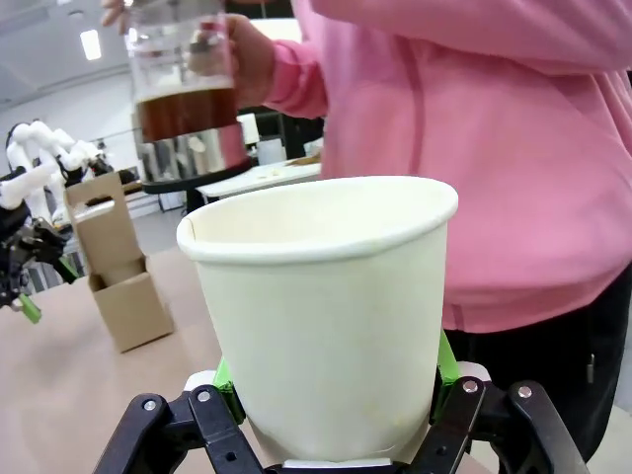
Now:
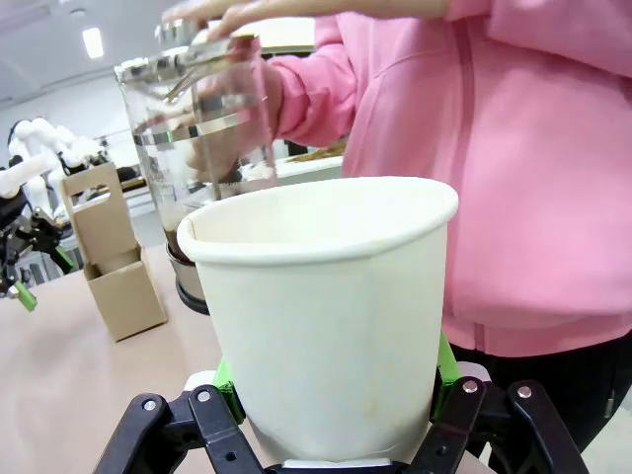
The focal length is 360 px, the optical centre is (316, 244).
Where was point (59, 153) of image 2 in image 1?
[58, 156]
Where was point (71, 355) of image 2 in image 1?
[76, 366]
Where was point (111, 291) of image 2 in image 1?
[116, 303]
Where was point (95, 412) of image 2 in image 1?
[104, 425]
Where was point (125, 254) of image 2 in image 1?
[130, 264]
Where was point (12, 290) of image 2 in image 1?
[16, 303]
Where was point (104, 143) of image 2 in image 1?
[101, 145]
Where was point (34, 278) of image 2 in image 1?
[32, 283]
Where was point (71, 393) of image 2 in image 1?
[78, 405]
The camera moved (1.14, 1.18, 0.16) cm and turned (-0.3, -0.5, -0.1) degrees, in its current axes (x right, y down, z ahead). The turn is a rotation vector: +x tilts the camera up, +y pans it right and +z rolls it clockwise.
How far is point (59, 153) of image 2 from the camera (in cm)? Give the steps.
In image 1: (58, 156)
Lens distortion: too large to triangulate
Estimated depth ≈ 182.8 cm
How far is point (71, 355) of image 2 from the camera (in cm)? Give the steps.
In image 1: (76, 366)
Lens distortion: too large to triangulate
Estimated depth ≈ 39.4 cm
